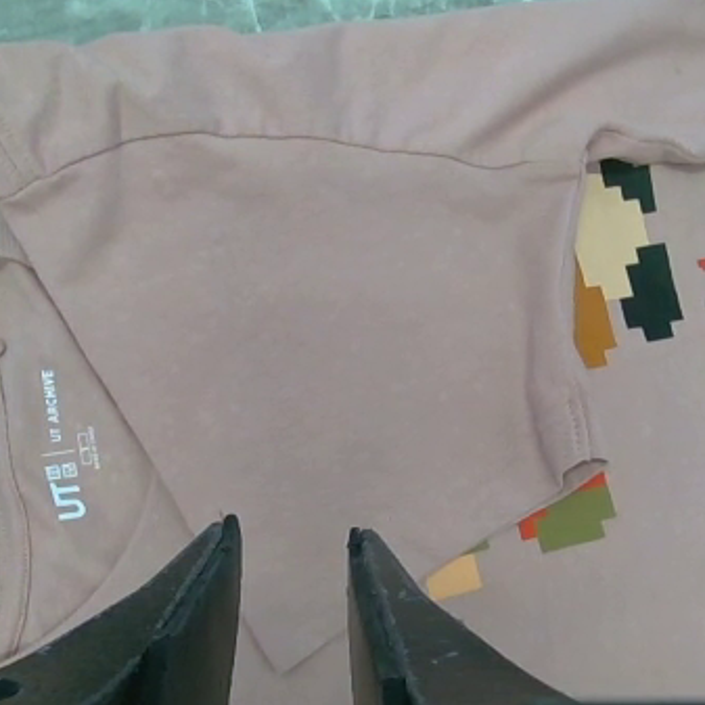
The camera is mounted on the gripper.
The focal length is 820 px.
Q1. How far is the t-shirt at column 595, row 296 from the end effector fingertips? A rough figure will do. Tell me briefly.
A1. The t-shirt at column 595, row 296 lies roughly 24 cm from the fingertips.

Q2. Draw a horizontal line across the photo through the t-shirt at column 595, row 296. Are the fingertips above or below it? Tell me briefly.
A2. In the photo, the fingertips are below the t-shirt at column 595, row 296.

